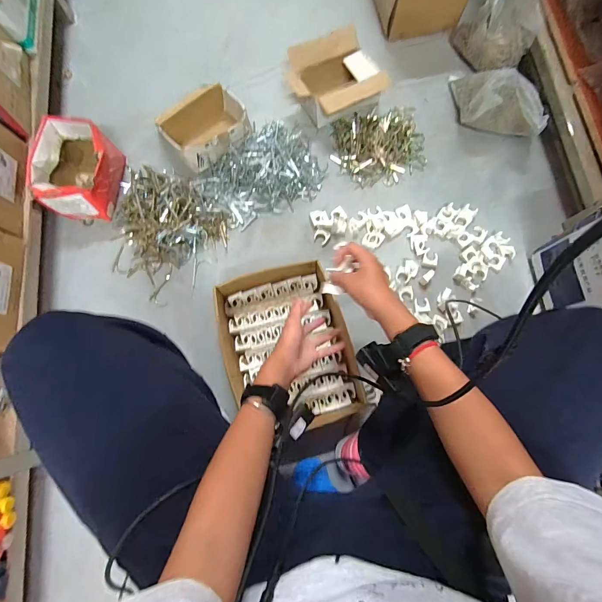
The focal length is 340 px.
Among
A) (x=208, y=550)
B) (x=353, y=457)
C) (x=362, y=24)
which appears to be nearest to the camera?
(x=208, y=550)

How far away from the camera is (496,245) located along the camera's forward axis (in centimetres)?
75.9

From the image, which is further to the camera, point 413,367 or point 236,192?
point 236,192

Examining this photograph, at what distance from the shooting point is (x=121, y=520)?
0.381 metres

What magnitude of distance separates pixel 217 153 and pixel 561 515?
0.844 m

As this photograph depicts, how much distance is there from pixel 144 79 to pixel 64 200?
1.444 feet

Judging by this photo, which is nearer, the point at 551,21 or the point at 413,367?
the point at 413,367

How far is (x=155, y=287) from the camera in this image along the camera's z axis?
77.1 cm

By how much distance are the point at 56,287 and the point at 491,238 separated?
3.286ft

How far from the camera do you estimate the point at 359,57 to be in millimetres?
789

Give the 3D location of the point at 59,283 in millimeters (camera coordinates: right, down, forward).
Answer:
(-544, -42, 775)

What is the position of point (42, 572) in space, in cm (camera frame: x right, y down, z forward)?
(-50.2, 52.7, 68.4)

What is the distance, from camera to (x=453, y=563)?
0.340 metres

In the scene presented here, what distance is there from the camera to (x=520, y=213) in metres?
0.785

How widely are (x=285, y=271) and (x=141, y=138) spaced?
1.762 ft

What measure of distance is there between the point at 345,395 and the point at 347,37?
0.840 metres

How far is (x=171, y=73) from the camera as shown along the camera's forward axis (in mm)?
910

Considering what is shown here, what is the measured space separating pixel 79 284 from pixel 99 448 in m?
0.511

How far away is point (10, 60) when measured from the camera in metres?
0.702

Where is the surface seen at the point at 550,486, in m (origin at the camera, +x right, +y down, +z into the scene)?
(0.216, 0.160, 0.287)

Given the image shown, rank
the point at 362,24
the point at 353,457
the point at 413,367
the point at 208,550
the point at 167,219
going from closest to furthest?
the point at 208,550 < the point at 413,367 < the point at 353,457 < the point at 167,219 < the point at 362,24

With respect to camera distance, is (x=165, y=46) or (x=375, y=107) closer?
(x=375, y=107)

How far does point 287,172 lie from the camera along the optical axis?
2.591 feet
